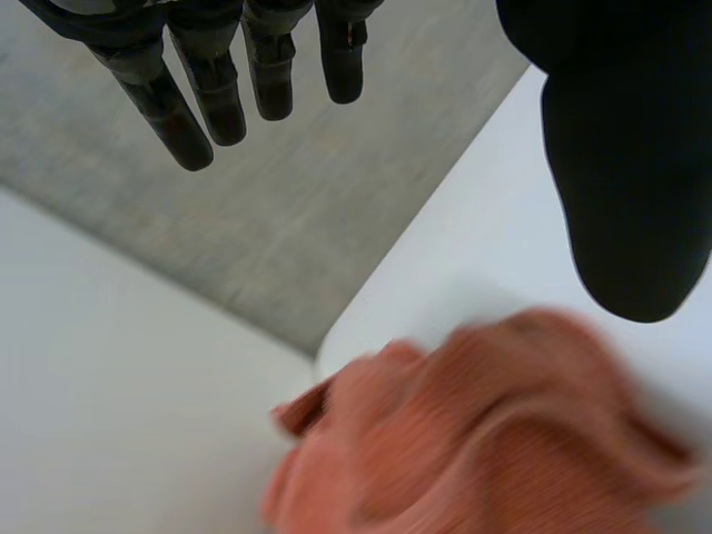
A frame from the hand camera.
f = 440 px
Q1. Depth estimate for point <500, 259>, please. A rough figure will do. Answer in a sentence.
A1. Point <500, 259> has a depth from the camera of 15 inches.

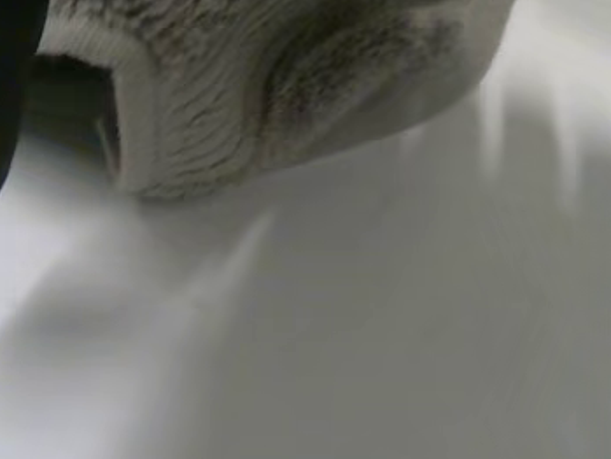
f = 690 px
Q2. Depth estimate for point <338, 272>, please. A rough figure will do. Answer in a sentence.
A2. Point <338, 272> has a depth from the camera of 6 inches.

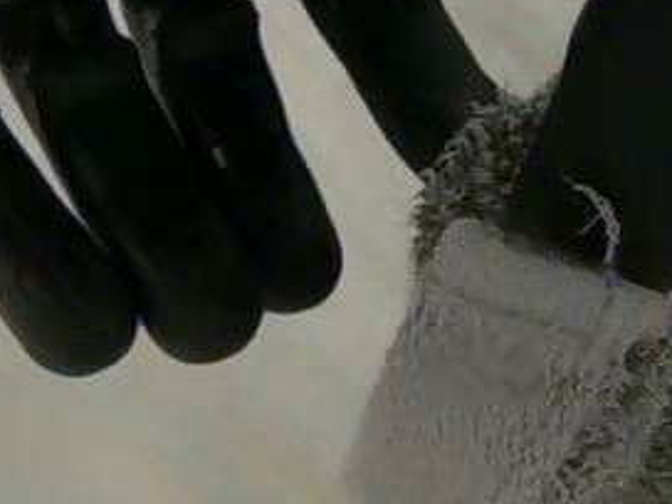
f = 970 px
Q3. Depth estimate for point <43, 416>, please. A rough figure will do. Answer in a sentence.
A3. Point <43, 416> has a depth from the camera of 20 inches.

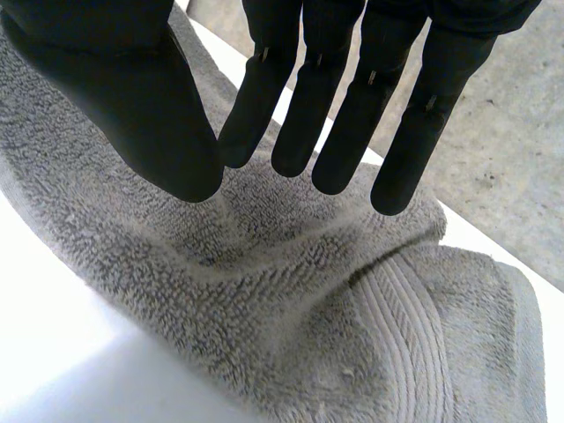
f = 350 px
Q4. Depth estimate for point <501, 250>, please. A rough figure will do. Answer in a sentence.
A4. Point <501, 250> has a depth from the camera of 21 inches.

